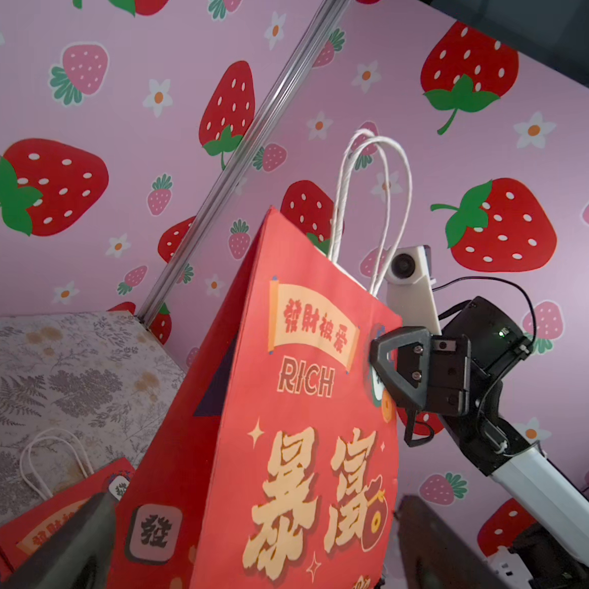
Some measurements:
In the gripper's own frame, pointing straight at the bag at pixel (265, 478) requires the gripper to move down.
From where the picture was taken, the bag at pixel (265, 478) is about 0.157m away.
